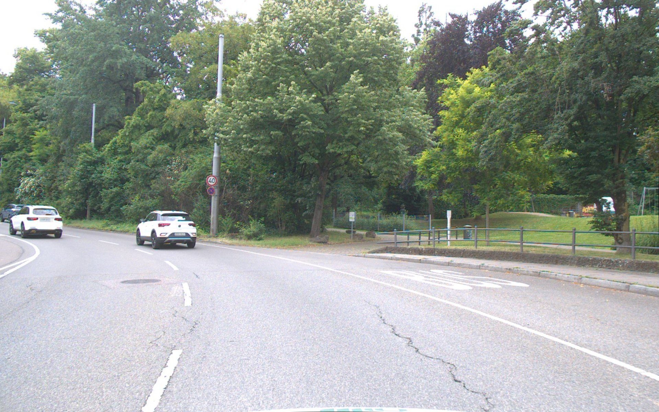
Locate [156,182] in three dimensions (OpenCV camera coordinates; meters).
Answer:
(-12.06, -1.31, 37.45)

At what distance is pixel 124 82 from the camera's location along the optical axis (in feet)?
184

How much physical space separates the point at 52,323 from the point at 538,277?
10.3 meters

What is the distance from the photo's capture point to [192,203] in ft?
107

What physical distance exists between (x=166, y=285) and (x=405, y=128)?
20.7m

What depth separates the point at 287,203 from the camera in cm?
3293

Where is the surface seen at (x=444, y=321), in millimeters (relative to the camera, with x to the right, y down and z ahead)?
(1524, 1569, 7700)

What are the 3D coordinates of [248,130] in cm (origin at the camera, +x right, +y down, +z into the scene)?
(-412, -327, 2630)

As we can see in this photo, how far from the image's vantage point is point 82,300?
9719 mm

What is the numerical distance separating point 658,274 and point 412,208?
1885 inches

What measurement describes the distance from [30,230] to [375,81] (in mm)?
18644

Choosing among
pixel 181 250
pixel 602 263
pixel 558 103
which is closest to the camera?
pixel 602 263

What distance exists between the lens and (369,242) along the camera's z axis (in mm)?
29330

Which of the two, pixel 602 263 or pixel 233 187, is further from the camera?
pixel 233 187

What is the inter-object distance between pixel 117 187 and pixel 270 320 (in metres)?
36.3

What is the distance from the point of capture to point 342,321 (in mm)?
7756

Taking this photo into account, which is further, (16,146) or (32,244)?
(16,146)

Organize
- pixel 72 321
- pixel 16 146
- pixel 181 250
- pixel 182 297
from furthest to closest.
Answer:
pixel 16 146 > pixel 181 250 > pixel 182 297 > pixel 72 321

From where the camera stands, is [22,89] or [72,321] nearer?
[72,321]

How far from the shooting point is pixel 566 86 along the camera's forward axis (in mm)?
16440

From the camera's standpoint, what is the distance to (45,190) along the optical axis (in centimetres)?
5294

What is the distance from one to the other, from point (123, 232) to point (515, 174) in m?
24.8

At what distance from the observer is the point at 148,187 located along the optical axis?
39271 mm
